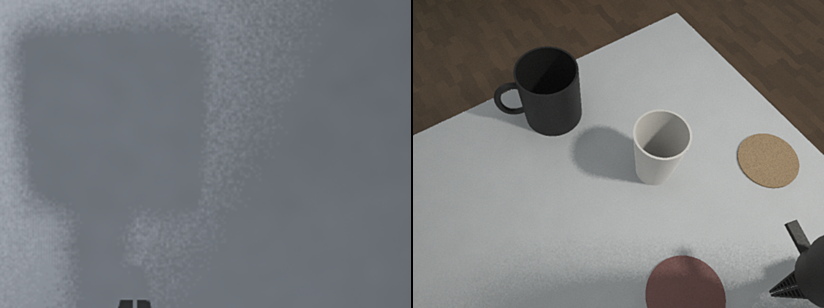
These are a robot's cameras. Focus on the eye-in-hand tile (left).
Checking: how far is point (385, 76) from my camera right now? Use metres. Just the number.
0.089
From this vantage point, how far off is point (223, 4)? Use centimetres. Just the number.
7.7
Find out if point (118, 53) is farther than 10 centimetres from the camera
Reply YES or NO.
NO
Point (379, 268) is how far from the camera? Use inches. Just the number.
4.7
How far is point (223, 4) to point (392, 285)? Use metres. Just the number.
0.123
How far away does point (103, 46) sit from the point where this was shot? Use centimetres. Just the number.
7.7
